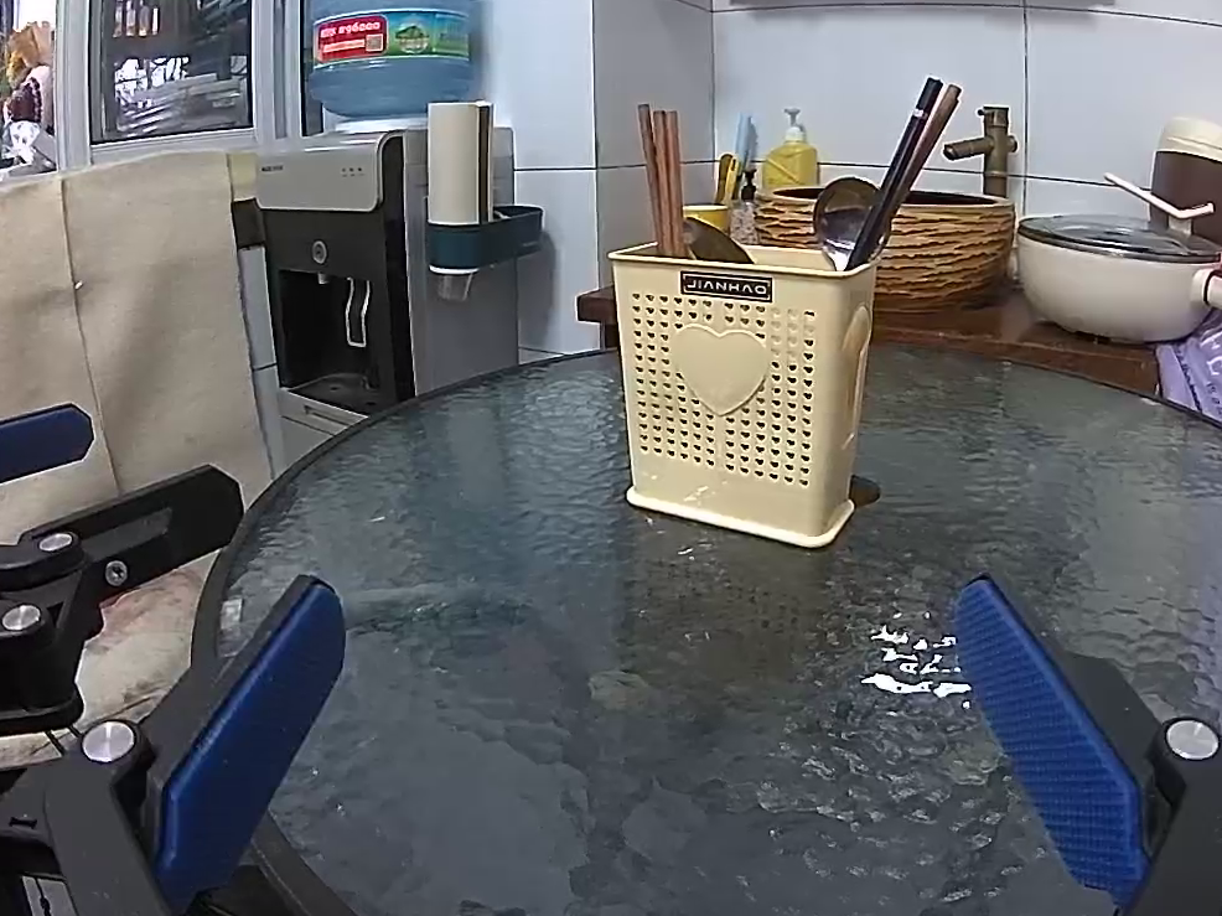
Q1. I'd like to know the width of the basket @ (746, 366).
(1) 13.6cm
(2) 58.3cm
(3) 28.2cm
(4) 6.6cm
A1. (1)

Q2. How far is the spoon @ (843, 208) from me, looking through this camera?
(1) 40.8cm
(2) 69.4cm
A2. (1)

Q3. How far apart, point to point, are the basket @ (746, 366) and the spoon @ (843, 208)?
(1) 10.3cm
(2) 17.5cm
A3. (1)

